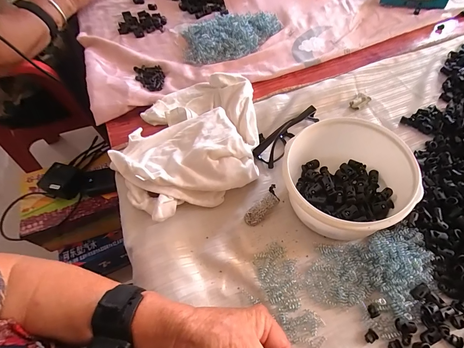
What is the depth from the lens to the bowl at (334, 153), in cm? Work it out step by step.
Edge pixels: (283, 177), (422, 178)
Actual size parallel to the image plane: about 18.3 cm
Size in pixels = sqrt((422 - 283)^2 + (178 - 177)^2) = 139 px
Focal length: about 260 px
Distance from the camera = focal length * actual size / size in pixels = 260 * 18.3 / 139 = 34.2 cm
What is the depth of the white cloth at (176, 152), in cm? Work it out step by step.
Edge pixels: (111, 167), (253, 105)
Actual size parallel to the image plane: about 24.9 cm
Size in pixels = sqrt((253 - 111)^2 + (167 - 105)^2) = 155 px
Distance from the camera = focal length * actual size / size in pixels = 260 * 24.9 / 155 = 41.8 cm
